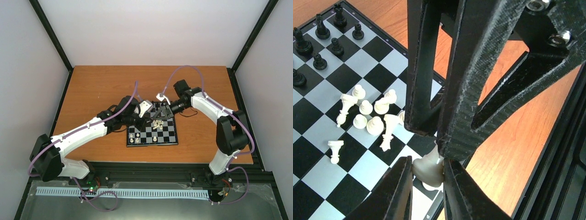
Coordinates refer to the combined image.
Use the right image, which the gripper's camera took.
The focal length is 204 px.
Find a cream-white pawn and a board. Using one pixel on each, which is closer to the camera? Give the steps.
Cream-white pawn: at (429, 169), depth ≈ 8.7 cm
Board: at (294, 170), depth ≈ 20.5 cm
Compare the depths: 8.7 < 20.5
Answer: cream-white pawn
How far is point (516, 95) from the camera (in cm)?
8.4
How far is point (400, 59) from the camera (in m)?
0.286
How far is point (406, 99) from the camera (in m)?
0.098
